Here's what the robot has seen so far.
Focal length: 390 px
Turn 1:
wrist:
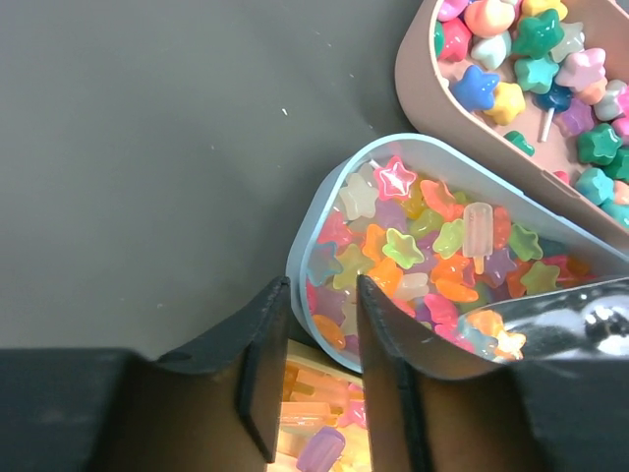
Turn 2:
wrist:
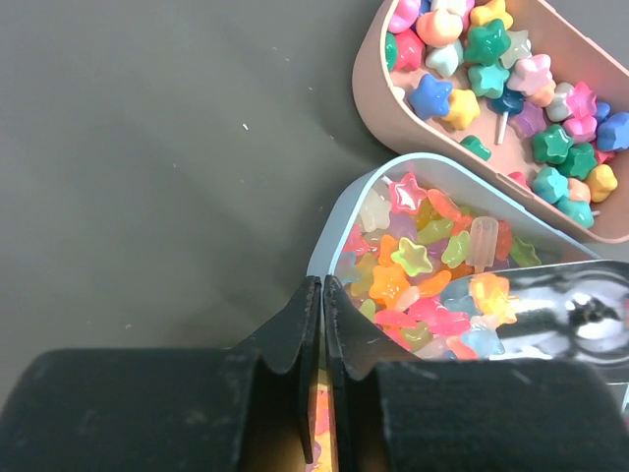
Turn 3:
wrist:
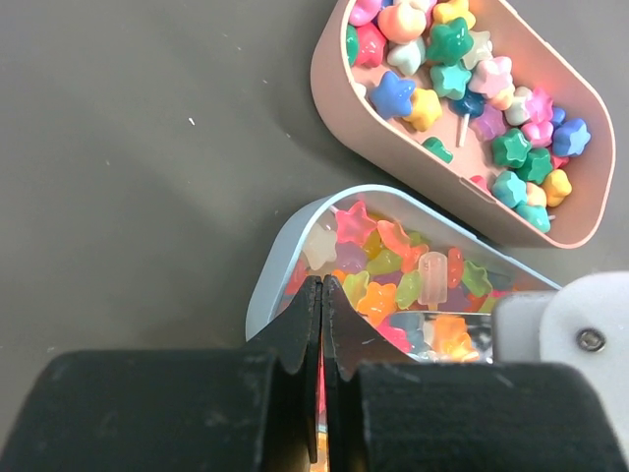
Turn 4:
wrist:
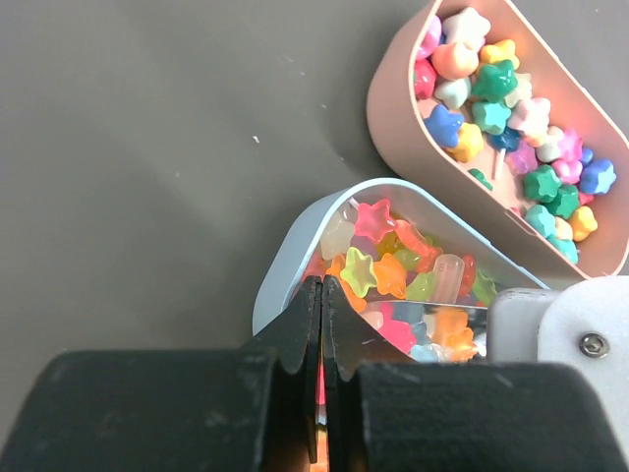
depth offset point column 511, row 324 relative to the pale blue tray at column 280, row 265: -0.074 m.
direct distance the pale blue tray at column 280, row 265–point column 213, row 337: 0.043 m.
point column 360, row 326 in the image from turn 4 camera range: 0.094 m.
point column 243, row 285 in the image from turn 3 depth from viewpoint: 0.178 m.
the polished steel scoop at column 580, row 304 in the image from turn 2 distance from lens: 0.193 m.
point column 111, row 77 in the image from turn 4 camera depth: 0.152 m.
